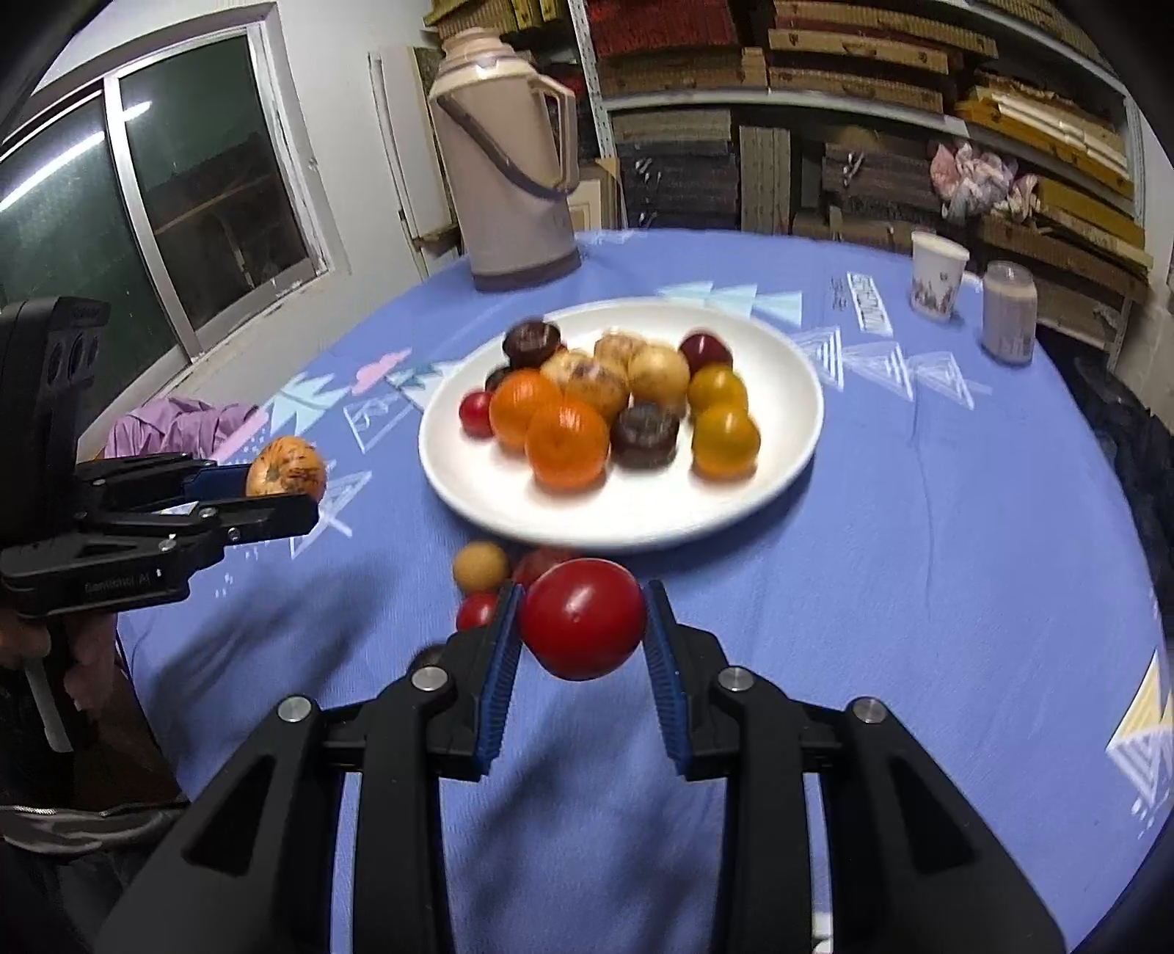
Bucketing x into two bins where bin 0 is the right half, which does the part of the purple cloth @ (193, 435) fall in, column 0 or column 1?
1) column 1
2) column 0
1
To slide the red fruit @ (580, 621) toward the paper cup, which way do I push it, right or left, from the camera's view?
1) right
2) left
1
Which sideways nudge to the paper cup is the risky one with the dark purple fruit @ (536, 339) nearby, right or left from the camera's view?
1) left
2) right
1
